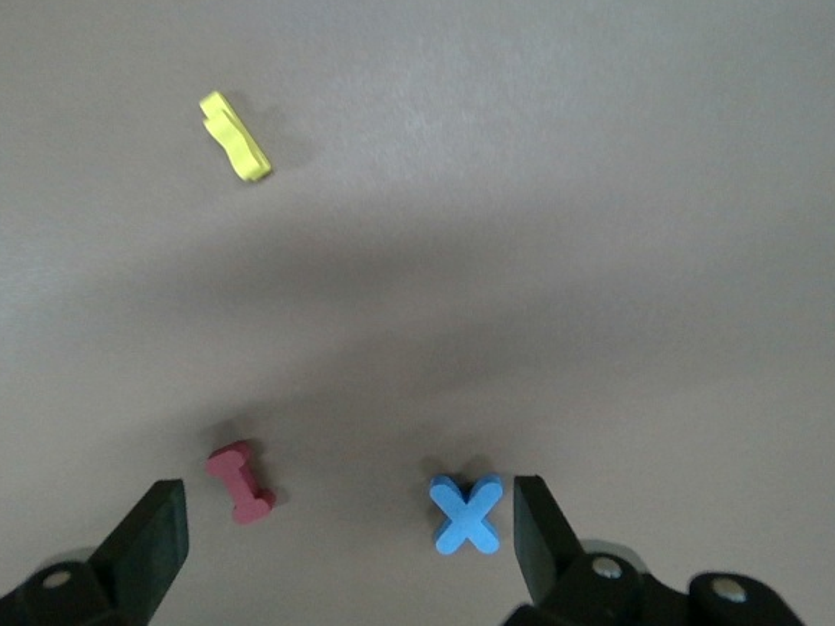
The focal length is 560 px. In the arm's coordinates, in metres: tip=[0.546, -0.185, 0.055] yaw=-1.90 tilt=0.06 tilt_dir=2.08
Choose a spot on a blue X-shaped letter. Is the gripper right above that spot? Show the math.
Blue X-shaped letter: pixel (465, 524)
Where the gripper would land: (365, 408)
Gap right in the picture ≈ 0.040 m
Gap up in the picture ≈ -0.047 m
Picture right, in the arm's axes = (cos(yaw), sin(yaw)) = (cos(-1.90), sin(-1.90)) = (-0.323, -0.946)
Picture up, in the arm's axes = (-sin(yaw), cos(yaw)) = (0.946, -0.323)
Move = gap right · picture right + gap up · picture up = 0.040 · (-0.323, -0.946) + (-0.047) · (0.946, -0.323) = (-0.057, -0.023) m
New position = tip + move = (0.546, -0.185) + (-0.057, -0.023) = (0.489, -0.208) m
Length of the move = √((-0.057)² + (-0.023)²) = 0.061 m
Lined up (within 0.02 m)? 0.061 ≥ 0.02, so no
